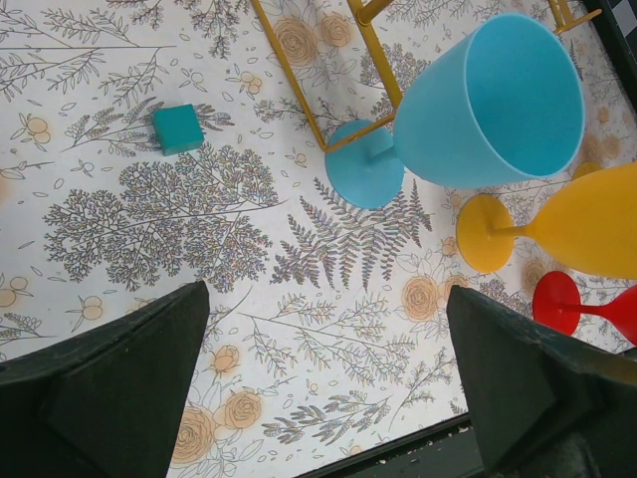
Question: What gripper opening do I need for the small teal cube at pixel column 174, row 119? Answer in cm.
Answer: about 2.7 centimeters

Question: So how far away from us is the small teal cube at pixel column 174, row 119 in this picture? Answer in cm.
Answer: about 27.4 centimeters

